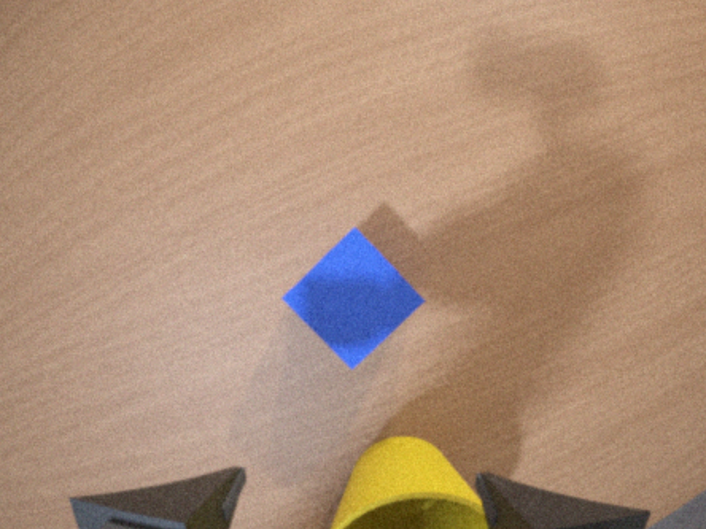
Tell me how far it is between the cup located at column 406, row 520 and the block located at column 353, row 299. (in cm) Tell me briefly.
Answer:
Estimated: 16 centimeters.
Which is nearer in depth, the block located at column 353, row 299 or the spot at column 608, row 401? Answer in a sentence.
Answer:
The nearer one is the block located at column 353, row 299.
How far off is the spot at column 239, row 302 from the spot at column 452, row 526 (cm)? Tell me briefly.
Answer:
approx 18 centimeters
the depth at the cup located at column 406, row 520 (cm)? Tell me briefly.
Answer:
About 24 centimeters.
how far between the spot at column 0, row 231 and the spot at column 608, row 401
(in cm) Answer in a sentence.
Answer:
I get 44 centimeters.
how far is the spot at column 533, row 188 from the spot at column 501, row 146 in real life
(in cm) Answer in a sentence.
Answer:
I'd say 3 centimeters.
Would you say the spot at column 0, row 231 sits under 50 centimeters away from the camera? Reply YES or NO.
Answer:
YES.
